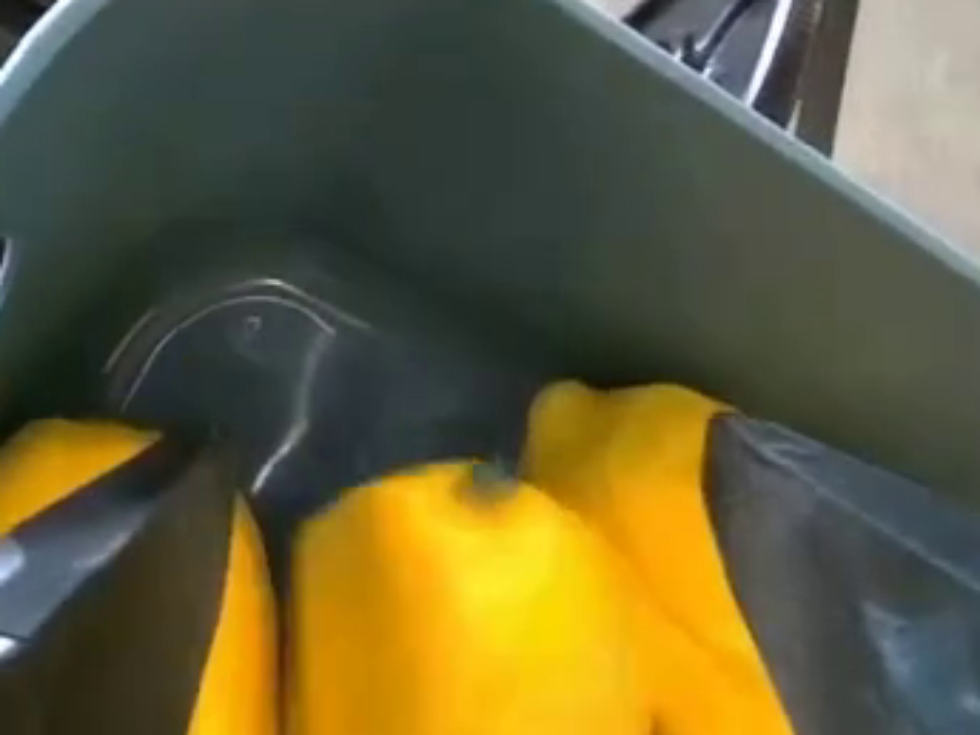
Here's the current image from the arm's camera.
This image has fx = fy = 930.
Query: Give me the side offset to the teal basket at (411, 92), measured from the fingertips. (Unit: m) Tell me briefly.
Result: Maybe 0.009 meters left.
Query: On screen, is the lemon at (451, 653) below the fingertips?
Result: Yes.
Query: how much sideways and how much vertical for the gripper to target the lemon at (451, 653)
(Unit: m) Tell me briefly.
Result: Translate 0.005 meters left and 0.022 meters down.
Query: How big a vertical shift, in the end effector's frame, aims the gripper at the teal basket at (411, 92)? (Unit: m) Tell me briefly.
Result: 0.038 meters up in the wrist view.
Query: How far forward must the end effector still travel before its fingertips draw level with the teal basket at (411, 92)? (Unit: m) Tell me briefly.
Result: The teal basket at (411, 92) is 0.023 meters ahead.
